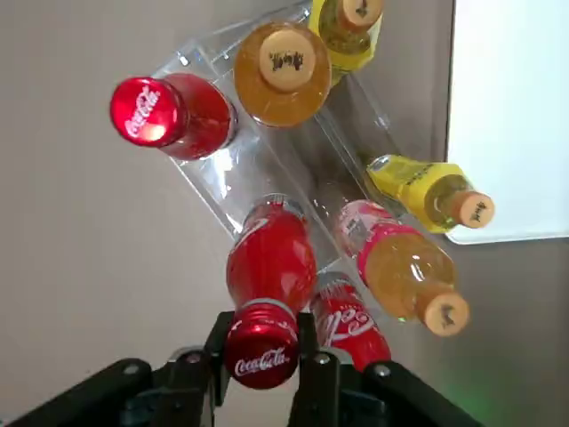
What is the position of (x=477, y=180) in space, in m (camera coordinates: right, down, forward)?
(0.277, -0.055, 0.495)

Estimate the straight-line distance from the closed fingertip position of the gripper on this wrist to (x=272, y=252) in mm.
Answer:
43

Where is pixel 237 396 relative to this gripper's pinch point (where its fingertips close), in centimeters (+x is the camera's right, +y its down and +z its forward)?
(-7.0, 24.0, 40.4)

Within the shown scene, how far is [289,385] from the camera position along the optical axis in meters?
0.562

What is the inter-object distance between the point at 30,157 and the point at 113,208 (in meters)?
0.122

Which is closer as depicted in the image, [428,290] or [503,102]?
[428,290]

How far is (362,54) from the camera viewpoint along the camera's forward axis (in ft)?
0.930

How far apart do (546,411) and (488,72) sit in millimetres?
587

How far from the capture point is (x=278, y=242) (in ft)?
0.627

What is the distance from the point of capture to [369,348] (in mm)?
239

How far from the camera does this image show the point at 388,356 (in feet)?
0.796

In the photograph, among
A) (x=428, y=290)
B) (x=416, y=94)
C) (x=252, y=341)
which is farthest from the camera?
(x=416, y=94)

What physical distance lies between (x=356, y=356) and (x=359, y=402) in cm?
14.5

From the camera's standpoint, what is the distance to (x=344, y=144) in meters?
0.472

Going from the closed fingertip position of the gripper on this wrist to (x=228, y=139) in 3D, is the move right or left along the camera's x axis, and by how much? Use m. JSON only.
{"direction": "left", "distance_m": 0.031}

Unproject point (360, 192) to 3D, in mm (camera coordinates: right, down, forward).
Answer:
(105, -36, 487)

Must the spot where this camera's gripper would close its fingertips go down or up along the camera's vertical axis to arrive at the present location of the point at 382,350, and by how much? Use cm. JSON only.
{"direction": "down", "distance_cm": 4.3}

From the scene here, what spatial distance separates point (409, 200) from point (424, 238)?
62mm

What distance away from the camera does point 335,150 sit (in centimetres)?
47.3

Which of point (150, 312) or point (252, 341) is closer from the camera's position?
point (252, 341)

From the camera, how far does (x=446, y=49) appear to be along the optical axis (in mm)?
450

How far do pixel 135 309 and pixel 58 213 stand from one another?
0.173 m

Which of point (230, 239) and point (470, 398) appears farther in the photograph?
point (470, 398)

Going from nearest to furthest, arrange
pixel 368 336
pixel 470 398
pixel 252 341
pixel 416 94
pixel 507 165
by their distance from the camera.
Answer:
pixel 252 341 → pixel 368 336 → pixel 416 94 → pixel 507 165 → pixel 470 398

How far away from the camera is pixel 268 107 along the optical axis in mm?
215

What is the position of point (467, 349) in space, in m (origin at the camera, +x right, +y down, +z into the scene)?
(0.299, 0.216, 0.565)

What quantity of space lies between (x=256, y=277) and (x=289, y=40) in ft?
0.388
